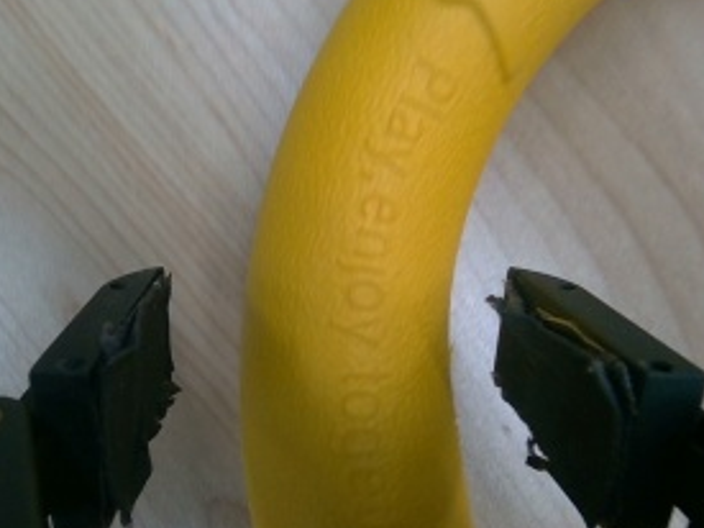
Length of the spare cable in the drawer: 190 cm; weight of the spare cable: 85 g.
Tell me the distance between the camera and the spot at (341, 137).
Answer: 9.6 centimeters
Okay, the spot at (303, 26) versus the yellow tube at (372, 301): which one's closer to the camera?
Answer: the yellow tube at (372, 301)
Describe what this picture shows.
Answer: A curved yellow object with a leathery texture and embossed lettering lies on a pale wood-grain surface between two worn, dark gripper fingers.
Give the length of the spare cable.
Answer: 190 cm
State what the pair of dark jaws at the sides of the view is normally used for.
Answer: They are used to grasp and hold objects.
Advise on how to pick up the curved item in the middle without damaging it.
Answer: Close the jaws gently on both sides of it, since their ragged edges could scratch its surface.
